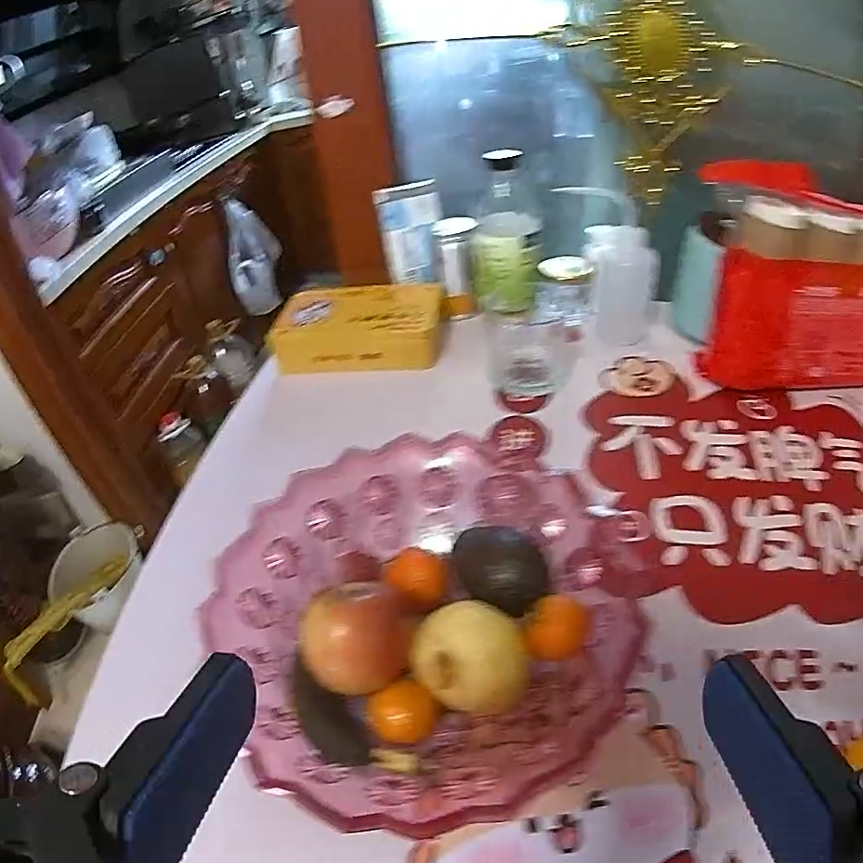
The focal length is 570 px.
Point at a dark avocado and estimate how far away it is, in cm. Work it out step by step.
Position in the image: (500, 566)
Opposite edges: (452, 546), (552, 589)
Span in pixels = √((552 - 452)² + (589 - 546)²) = 109 px
Physical span ≈ 6.9 cm
Distance from the camera = focal length · physical span / span in pixels = 570 · 6.9 / 109 = 36.1 cm
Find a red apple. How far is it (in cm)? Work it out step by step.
Position in the image: (349, 635)
Opposite edges: (341, 694), (367, 583)
Span in pixels = √((367 - 341)² + (694 - 583)²) = 114 px
Physical span ≈ 6.5 cm
Distance from the camera = focal length · physical span / span in pixels = 570 · 6.5 / 114 = 32.5 cm
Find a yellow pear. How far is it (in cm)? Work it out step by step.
Position in the image: (465, 654)
Opposite edges: (411, 646), (530, 668)
Span in pixels = √((530 - 411)² + (668 - 646)²) = 121 px
Physical span ≈ 7.0 cm
Distance from the camera = focal length · physical span / span in pixels = 570 · 7.0 / 121 = 33.0 cm
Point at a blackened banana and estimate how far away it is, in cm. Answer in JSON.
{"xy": [321, 714], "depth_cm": 30.2}
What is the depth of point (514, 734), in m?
0.313
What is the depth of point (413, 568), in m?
0.375
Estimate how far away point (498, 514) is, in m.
0.409
